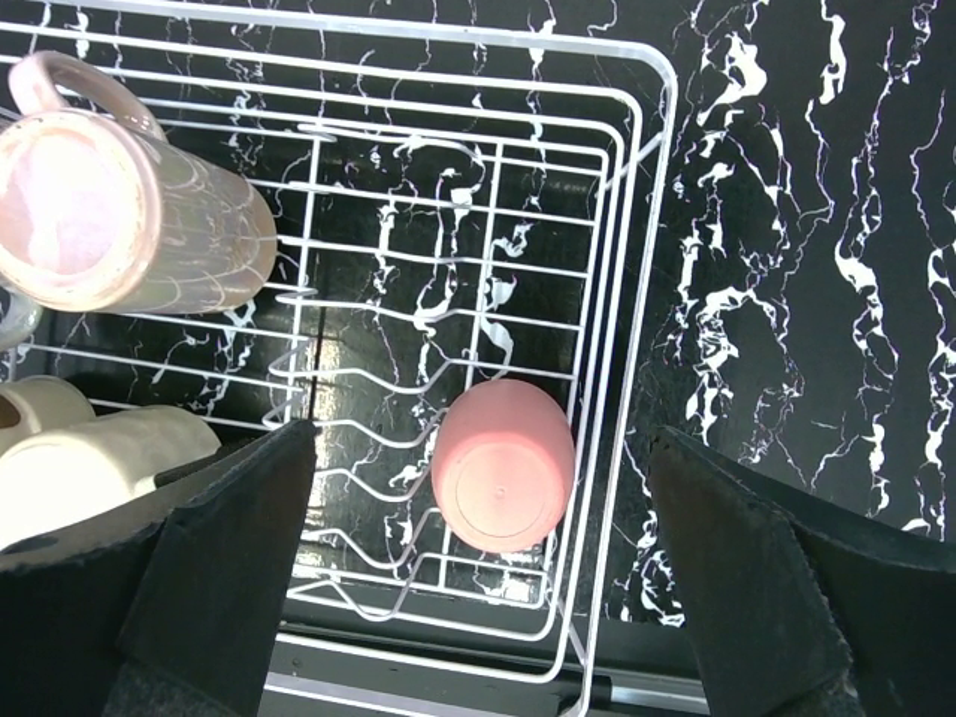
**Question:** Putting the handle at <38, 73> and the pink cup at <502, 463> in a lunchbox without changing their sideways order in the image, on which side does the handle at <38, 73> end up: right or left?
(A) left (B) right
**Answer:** A

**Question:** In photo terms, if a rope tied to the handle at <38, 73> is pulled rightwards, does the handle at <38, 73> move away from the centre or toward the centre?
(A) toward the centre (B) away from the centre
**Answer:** A

